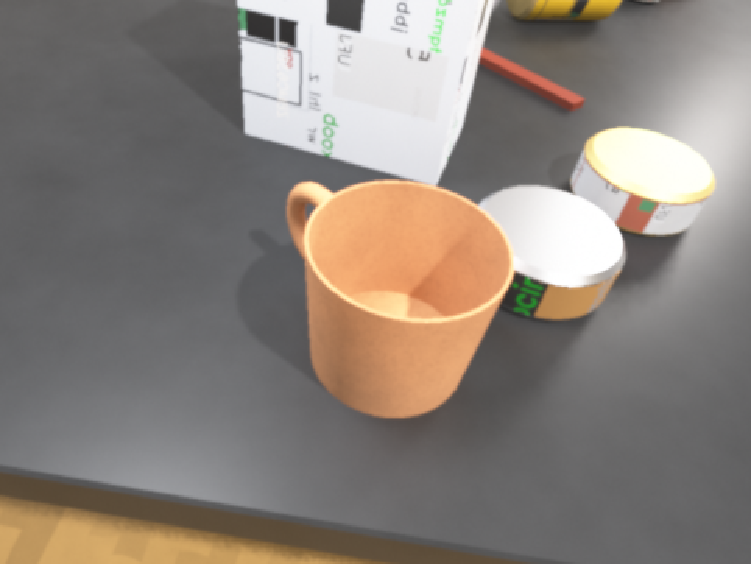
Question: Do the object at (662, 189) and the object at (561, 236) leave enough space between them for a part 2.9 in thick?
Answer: Nope.

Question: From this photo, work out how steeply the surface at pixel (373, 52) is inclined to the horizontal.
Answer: ~90°.

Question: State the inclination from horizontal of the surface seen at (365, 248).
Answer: ~86°.

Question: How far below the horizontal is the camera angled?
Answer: ~44°.

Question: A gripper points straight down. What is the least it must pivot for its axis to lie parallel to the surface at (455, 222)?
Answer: ~4°.

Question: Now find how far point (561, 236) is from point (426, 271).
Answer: ~3.2 in.

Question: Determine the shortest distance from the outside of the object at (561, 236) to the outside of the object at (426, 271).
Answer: ~1.2 in.

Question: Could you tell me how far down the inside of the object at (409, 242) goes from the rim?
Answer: ~2.7 in.

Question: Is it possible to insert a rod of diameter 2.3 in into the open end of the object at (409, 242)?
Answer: Yep.

